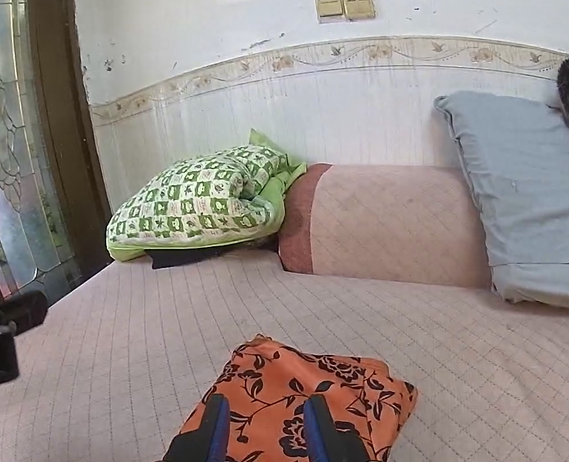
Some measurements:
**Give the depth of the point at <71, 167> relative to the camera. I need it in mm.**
1140 mm

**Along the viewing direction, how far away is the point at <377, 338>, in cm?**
54.2 cm

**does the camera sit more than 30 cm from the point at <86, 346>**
Yes

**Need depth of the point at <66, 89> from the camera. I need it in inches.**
42.2 in

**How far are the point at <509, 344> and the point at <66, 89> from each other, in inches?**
59.3 in

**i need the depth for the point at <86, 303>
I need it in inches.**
30.5 in

